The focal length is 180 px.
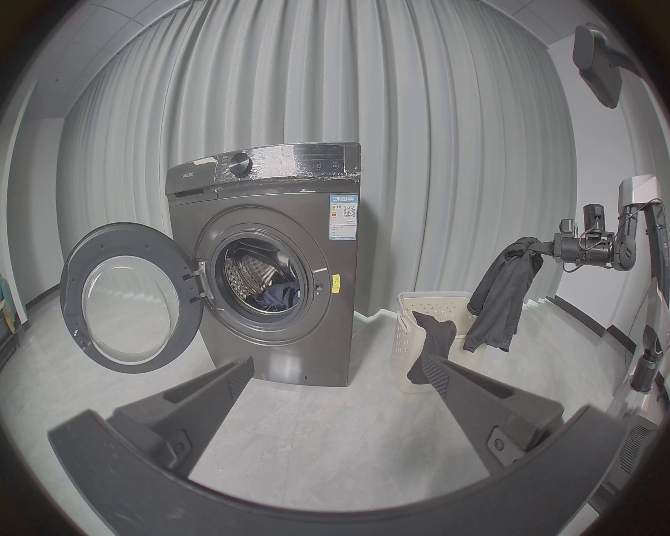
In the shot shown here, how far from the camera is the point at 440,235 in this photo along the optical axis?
38.77 inches

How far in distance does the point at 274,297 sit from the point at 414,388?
684mm

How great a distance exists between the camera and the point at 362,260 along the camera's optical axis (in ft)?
3.47

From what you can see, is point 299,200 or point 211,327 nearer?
point 299,200

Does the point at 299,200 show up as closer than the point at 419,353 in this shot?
Yes

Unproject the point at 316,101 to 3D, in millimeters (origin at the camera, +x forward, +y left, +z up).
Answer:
(757, 97, 893)

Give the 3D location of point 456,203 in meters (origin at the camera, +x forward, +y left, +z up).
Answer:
(0.944, -0.743, 0.388)

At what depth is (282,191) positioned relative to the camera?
41.7 centimetres

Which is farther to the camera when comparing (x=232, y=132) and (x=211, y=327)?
(x=232, y=132)

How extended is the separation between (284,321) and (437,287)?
1.00 meters

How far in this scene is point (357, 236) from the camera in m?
0.45

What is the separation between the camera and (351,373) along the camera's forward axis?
29.32 inches

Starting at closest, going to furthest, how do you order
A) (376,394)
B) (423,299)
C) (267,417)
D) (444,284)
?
1. (267,417)
2. (376,394)
3. (423,299)
4. (444,284)

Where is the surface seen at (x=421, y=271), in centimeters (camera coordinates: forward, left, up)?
(109.4, -55.4, -2.9)

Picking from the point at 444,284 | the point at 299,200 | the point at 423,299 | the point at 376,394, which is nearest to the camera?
the point at 299,200

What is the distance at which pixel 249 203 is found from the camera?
16.94 inches

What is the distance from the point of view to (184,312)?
46.1cm

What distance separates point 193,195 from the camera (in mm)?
425

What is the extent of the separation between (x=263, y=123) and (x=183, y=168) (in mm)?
591

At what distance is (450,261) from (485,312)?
73.9 centimetres

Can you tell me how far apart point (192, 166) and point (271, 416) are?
34.39 inches

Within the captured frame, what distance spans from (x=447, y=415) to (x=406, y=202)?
1042 millimetres

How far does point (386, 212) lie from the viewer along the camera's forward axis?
96.2 cm
